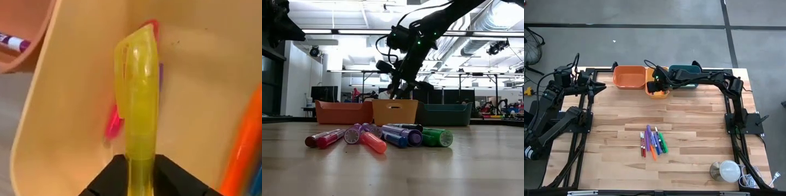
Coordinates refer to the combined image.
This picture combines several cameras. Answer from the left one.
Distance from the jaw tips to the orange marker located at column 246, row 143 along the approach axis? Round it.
approx. 2 in
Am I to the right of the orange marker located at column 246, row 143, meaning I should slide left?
no
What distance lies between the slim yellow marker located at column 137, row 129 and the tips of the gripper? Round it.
approx. 1 in
